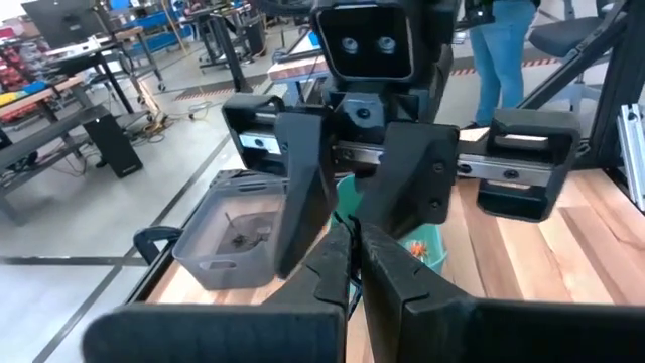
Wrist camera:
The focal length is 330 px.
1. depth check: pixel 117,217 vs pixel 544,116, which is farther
pixel 117,217
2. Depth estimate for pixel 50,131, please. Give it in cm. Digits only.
290
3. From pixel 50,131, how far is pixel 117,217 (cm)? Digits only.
119
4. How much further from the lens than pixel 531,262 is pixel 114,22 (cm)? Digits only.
368
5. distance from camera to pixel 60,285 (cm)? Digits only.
199
